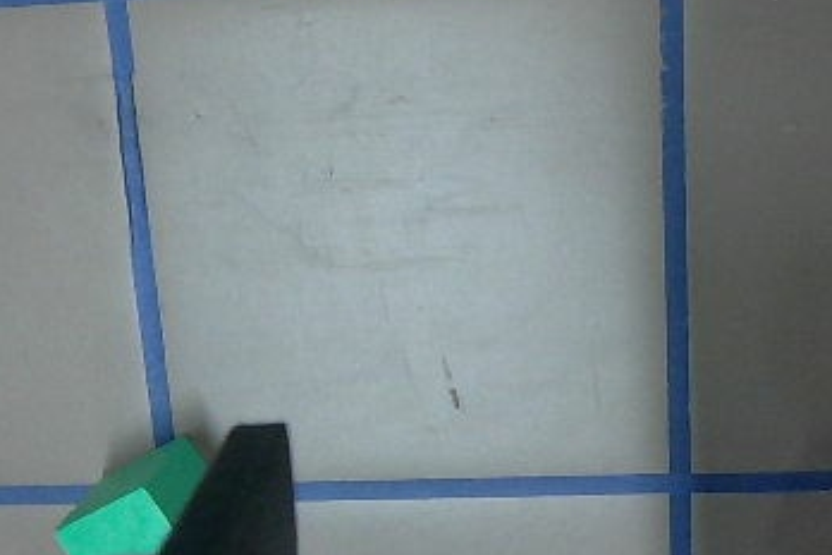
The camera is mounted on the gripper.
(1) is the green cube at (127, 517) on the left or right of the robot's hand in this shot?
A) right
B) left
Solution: B
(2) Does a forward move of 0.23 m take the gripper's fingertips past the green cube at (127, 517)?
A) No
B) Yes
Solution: A
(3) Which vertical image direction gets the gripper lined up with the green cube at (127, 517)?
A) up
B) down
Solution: B
